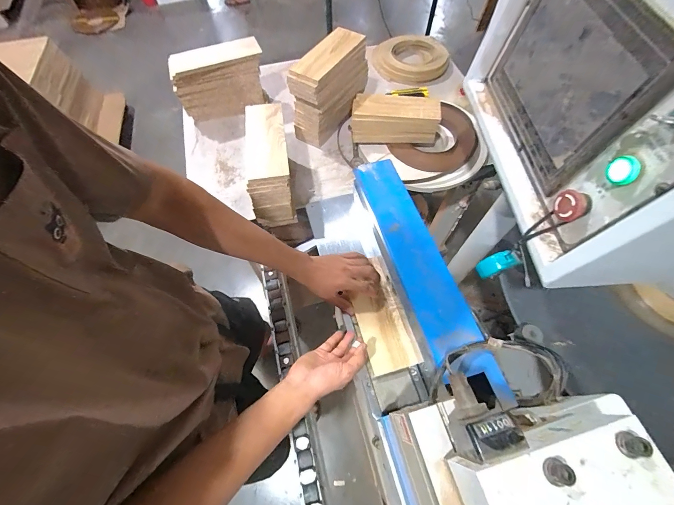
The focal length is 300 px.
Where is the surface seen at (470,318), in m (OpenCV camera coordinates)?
(0.250, 0.124, 0.561)

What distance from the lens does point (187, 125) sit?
0.967m

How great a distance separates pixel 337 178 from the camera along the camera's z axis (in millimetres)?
872

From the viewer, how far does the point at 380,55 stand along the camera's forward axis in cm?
111.1

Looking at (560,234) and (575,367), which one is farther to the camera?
(575,367)

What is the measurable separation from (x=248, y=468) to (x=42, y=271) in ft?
1.040

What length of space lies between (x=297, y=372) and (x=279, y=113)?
1.990 feet

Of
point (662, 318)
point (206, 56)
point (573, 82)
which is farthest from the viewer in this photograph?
point (206, 56)

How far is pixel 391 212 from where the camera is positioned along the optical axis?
67.5cm

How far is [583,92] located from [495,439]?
0.410m

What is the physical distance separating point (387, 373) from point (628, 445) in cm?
37.7

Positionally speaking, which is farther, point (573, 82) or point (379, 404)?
point (379, 404)

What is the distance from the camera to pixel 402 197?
0.682 meters

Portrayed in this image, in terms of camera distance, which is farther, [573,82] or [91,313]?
[573,82]

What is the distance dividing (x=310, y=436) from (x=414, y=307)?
1.016 feet

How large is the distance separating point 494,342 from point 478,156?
581mm

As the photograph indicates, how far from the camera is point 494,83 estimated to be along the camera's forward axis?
1.740 ft

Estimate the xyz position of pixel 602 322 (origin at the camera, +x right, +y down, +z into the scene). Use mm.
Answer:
(578, 153, 651)

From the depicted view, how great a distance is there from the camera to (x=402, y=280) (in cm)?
60.9

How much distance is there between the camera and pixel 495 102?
535 millimetres

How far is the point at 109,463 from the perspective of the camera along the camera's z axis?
0.271m

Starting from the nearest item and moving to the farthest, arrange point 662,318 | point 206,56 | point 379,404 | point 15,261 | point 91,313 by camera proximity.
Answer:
point 15,261 → point 91,313 → point 379,404 → point 662,318 → point 206,56

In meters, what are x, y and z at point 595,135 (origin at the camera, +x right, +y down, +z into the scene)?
(0.304, -0.138, 0.352)
